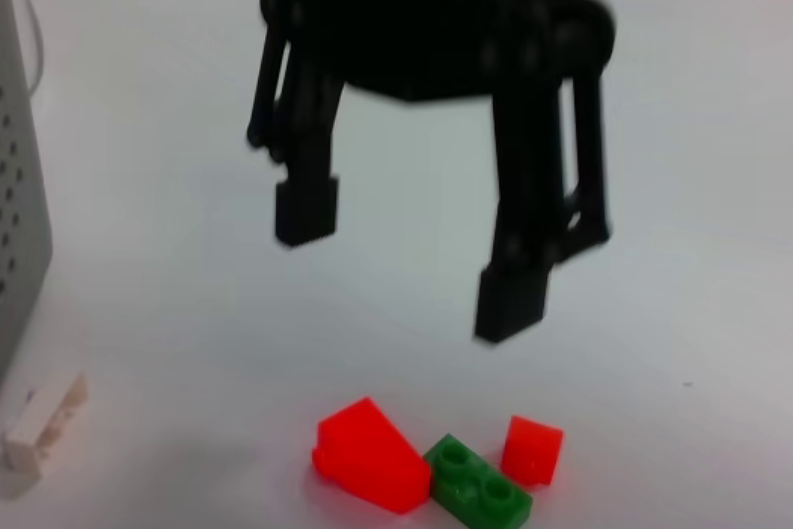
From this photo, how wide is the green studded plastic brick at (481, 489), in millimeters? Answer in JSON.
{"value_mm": 18}

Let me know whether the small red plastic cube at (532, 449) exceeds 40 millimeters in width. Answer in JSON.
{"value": false}

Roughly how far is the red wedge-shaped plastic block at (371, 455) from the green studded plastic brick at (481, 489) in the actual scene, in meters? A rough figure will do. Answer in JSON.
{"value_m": 0.03}

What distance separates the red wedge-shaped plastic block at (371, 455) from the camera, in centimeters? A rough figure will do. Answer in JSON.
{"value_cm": 27}

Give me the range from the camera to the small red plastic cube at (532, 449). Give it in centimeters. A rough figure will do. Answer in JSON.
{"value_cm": 27}

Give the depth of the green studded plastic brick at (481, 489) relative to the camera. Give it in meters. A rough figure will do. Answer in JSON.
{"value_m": 0.26}

